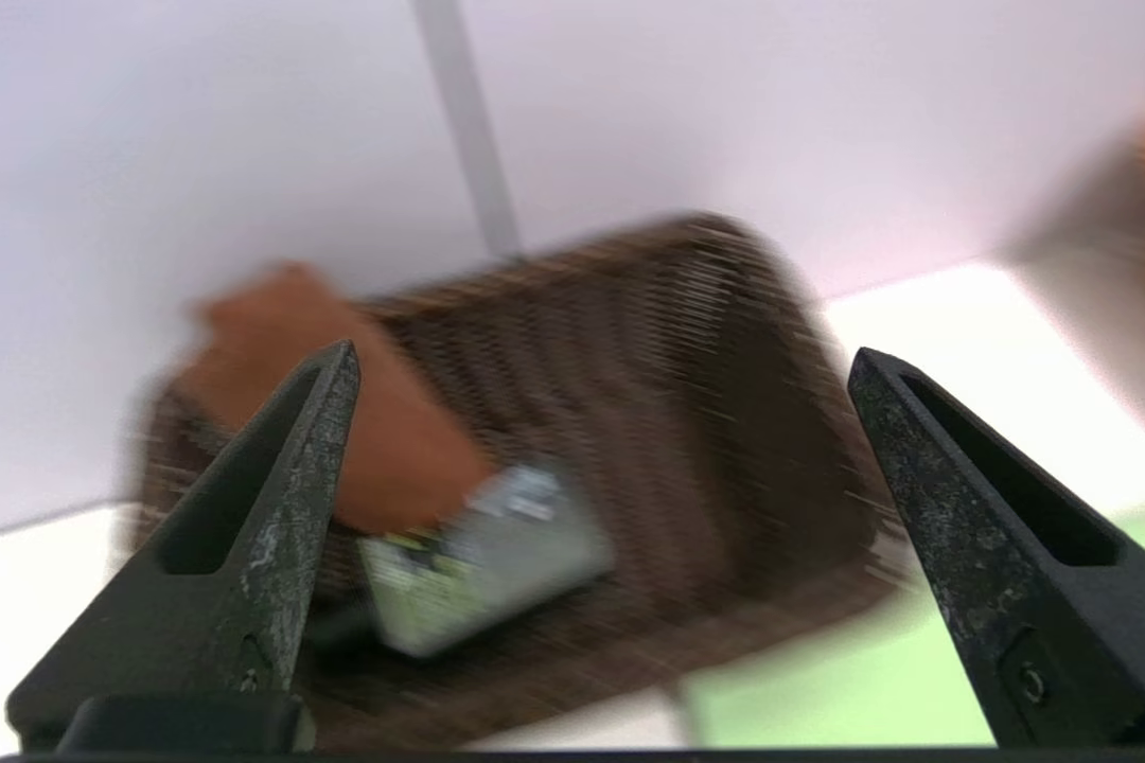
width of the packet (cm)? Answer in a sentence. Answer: For the packet, the width is 5.2 centimetres.
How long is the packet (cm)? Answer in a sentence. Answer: The longest measurement of the packet is around 10.9 centimetres.
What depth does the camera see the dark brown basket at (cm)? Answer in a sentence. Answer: The dark brown basket sits 36.4 centimetres from the camera.
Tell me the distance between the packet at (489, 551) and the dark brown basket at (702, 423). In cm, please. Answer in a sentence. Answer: As the crow flies, the packet to the dark brown basket is 13.3 centimetres.
